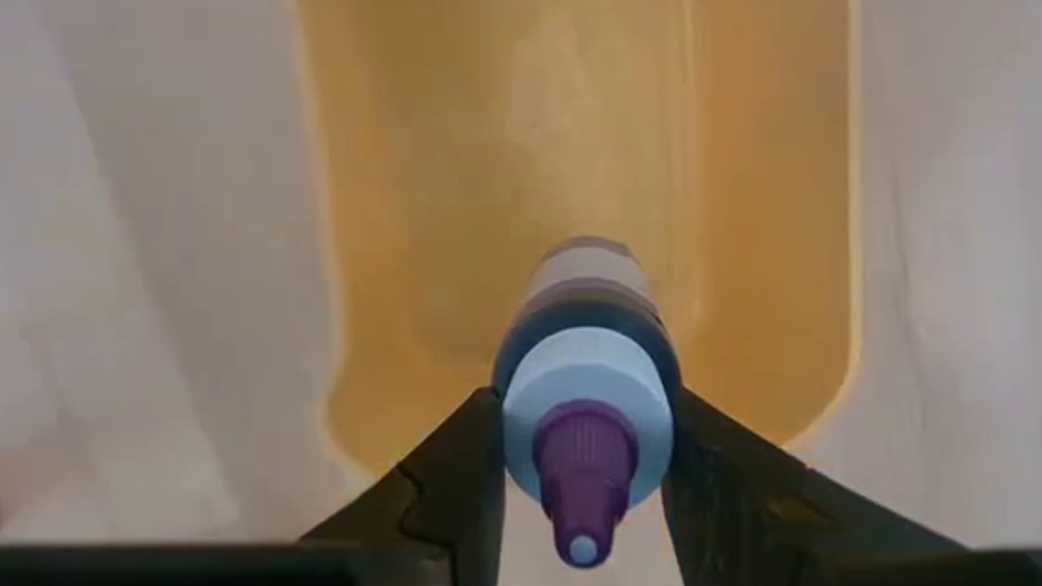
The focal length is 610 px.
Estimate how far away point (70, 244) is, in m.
0.224
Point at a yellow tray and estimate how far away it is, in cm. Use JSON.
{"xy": [551, 108], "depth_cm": 21.8}
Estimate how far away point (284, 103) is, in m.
0.216
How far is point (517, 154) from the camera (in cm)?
22.0
